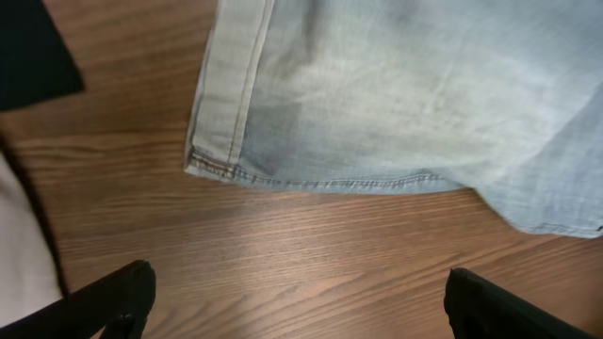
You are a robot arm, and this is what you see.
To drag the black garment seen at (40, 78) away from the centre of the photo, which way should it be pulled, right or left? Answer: Left.
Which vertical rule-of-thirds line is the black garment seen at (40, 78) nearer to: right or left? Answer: Left.
